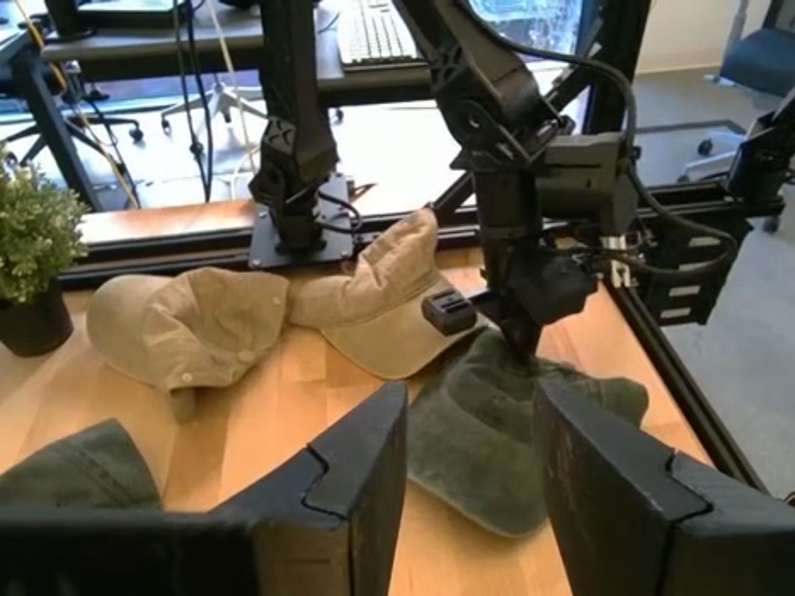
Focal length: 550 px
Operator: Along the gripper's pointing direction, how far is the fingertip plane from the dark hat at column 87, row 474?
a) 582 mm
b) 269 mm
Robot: b
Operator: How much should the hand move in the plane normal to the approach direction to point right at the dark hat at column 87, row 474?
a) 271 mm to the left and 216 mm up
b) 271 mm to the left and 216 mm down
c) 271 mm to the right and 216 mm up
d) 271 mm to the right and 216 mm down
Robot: b
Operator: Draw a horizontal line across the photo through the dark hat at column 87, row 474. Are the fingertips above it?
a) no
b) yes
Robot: b
